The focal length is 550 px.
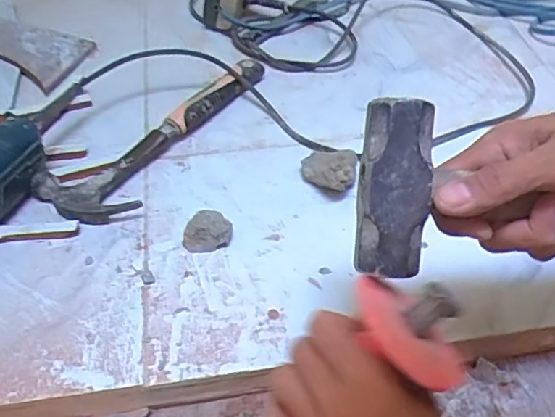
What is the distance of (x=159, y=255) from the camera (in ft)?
1.619

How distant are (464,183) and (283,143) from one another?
30.8 centimetres

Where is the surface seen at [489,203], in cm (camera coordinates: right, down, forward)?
(11.6, -0.3, 30.3)

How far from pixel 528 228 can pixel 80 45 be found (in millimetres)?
576

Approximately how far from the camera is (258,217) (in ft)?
1.714

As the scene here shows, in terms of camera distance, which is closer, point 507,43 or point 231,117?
point 231,117

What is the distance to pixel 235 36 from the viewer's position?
712mm

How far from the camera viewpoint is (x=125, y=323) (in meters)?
0.446

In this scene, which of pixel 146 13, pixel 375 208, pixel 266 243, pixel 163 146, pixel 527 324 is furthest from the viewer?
pixel 146 13

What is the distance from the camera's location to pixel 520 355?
468 mm

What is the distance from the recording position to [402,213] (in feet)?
1.018

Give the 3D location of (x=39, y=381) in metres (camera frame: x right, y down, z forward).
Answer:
(-0.177, 0.128, 0.412)

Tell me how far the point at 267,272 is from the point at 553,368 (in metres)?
0.254

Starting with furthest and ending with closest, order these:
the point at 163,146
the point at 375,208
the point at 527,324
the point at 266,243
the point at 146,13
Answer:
the point at 146,13 → the point at 163,146 → the point at 266,243 → the point at 527,324 → the point at 375,208

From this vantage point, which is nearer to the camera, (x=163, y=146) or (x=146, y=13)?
(x=163, y=146)

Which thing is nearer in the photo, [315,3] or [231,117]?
[231,117]

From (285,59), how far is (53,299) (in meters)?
0.401

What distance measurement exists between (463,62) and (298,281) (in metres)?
0.413

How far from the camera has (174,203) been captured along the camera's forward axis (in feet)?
1.750

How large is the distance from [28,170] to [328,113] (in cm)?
32.5

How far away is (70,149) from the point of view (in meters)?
0.567

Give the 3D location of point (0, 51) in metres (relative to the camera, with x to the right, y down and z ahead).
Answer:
(-0.331, -0.188, 0.662)

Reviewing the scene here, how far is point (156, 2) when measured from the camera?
0.769m
